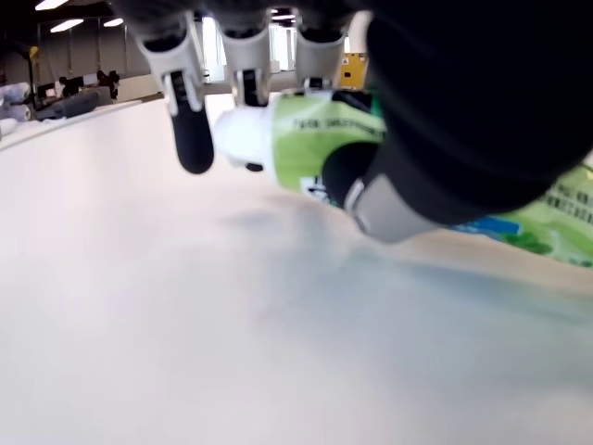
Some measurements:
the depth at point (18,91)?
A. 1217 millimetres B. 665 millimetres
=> B
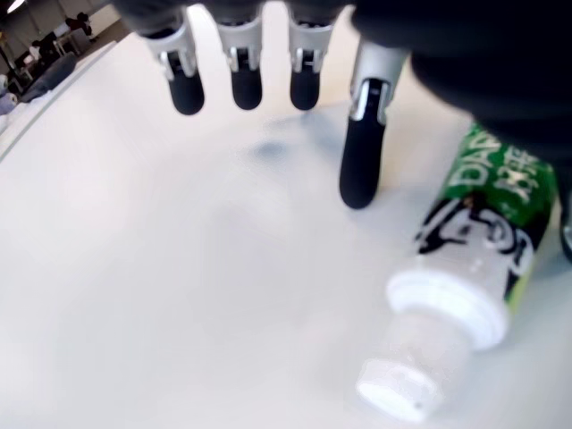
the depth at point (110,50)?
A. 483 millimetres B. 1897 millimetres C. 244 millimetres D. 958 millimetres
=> A
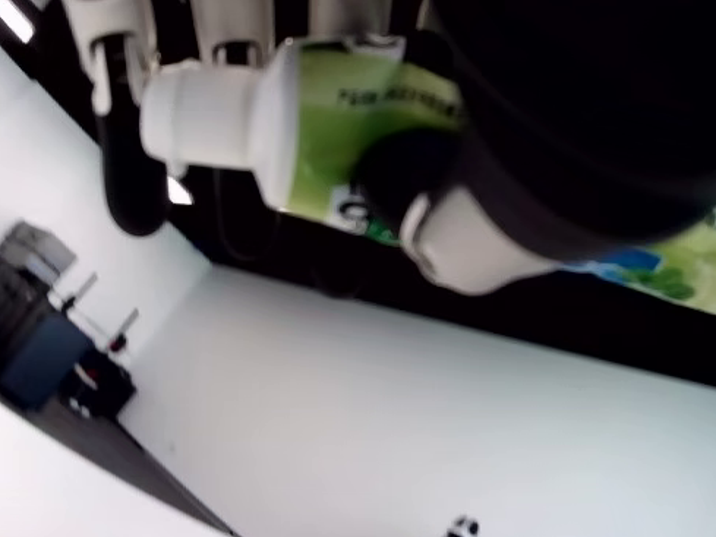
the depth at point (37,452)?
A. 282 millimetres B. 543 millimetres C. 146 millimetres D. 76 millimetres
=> B
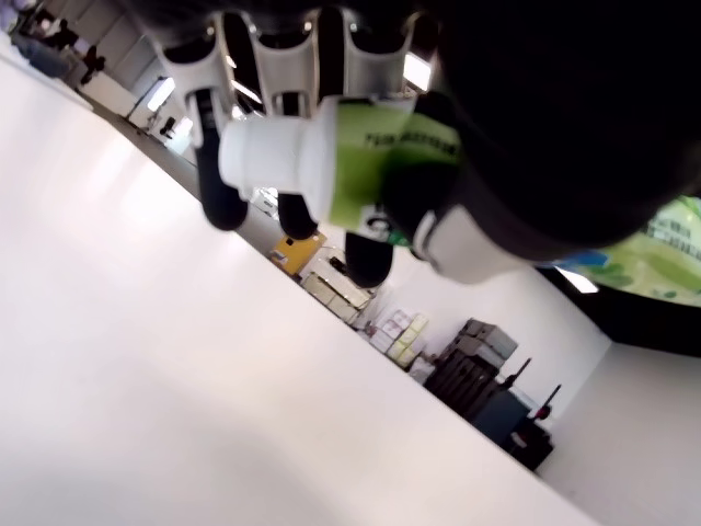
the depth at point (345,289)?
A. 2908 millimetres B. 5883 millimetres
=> B
